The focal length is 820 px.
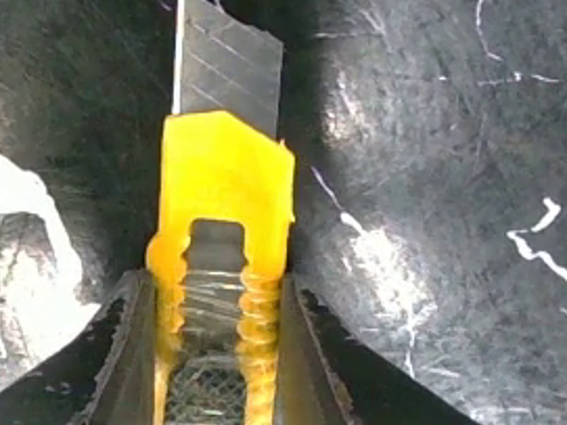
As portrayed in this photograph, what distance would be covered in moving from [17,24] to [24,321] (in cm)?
5.5

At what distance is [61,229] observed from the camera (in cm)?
14.7

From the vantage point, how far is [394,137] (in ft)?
0.482

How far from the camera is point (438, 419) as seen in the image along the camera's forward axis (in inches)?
3.33

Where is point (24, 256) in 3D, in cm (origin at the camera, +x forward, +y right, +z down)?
(14.8, -4.8, 0.8)

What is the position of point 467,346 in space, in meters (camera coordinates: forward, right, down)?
(0.162, 0.035, 0.026)

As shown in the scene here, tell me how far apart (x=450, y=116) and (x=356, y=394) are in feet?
0.229

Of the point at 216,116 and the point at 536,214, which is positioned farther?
the point at 536,214

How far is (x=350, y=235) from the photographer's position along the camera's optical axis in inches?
5.99

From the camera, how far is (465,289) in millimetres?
158

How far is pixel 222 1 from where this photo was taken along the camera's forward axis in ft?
0.448

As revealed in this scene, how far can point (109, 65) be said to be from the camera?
5.43 inches

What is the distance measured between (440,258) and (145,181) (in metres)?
0.057

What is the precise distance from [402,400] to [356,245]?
65 millimetres

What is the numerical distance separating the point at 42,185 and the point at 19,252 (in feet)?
0.045

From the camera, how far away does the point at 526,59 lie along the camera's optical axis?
0.145 m

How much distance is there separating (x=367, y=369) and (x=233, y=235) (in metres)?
0.042

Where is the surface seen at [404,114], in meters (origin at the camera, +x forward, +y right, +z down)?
(0.146, 0.021, -0.017)

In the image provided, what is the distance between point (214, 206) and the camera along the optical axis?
133 millimetres
